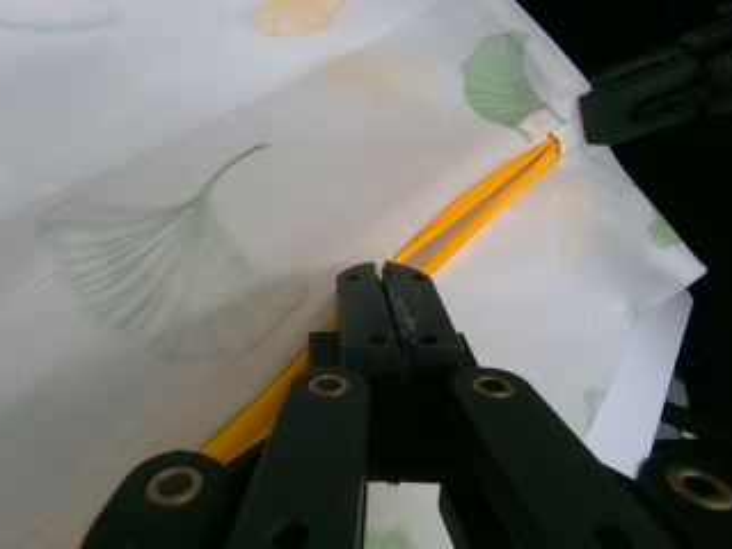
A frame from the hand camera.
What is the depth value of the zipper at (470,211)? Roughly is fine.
18 cm
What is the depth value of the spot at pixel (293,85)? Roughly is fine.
15 cm
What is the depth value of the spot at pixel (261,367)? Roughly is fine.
12 cm
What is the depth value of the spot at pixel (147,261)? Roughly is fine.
11 cm
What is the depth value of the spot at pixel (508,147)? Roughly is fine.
20 cm
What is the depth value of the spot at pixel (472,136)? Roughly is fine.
20 cm
